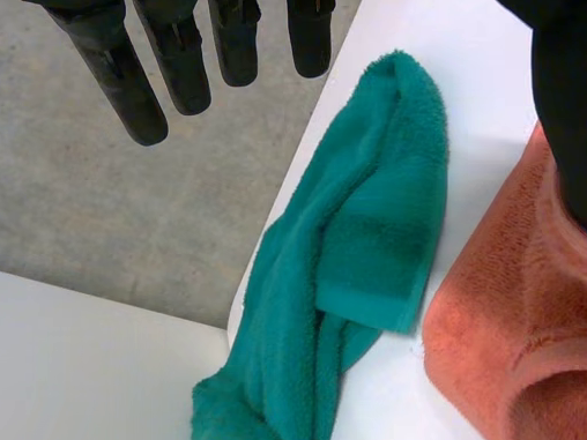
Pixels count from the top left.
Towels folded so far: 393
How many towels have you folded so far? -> I have folded 393 towels so far.
Could you estimate how far the green cloth at (354,247) is from the camera in centimetres? Tell me briefly. -> It's roughly 28.3 cm from the lens.
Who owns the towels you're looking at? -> I can't tell from the photo who owns them.
how far apart the spot at (325,244) and the green cloth at (354,247)
(in centimetres) Tell me briefly. -> Looks like 2.5 cm.
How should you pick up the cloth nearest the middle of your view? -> I should pinch a raised fold gently between my fingers and lift slowly so that it doesn't slip or snag.
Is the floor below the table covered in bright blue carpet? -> No, the floor is a bare, greyish-brown surface that looks like concrete.
